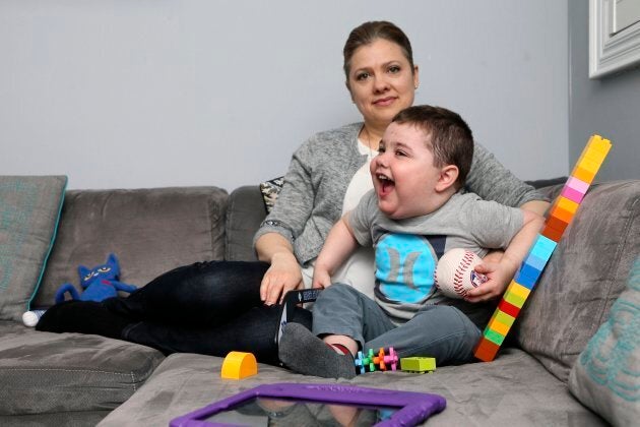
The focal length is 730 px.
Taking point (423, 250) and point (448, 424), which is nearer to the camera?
point (448, 424)

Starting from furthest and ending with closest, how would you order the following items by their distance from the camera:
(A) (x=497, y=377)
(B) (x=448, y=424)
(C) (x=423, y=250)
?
(C) (x=423, y=250)
(A) (x=497, y=377)
(B) (x=448, y=424)

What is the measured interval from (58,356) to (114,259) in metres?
0.67

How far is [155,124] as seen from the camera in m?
2.52

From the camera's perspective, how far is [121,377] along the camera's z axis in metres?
1.46

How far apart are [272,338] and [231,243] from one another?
77 centimetres

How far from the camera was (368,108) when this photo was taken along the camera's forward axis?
1.90 metres

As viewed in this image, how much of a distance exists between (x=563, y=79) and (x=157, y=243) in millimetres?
1437

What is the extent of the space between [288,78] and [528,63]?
0.82 metres

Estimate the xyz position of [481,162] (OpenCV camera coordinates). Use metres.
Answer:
(0.39, -0.12, 1.76)

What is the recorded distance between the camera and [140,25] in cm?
250

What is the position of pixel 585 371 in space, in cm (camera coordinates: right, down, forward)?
(37, 22, 102)

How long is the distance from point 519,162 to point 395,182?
109 cm

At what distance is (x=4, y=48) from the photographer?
2.53m

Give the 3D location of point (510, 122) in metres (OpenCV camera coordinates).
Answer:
(0.65, -0.31, 2.47)

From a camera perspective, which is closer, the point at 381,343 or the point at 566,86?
the point at 381,343

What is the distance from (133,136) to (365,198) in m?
1.14

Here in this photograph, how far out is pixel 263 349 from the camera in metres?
1.51

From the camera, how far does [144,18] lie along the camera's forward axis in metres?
2.50

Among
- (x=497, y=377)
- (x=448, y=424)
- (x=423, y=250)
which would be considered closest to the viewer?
(x=448, y=424)

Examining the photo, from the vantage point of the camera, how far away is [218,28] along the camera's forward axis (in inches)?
98.0

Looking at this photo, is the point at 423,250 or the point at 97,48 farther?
the point at 97,48

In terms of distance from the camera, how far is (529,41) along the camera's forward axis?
246 centimetres
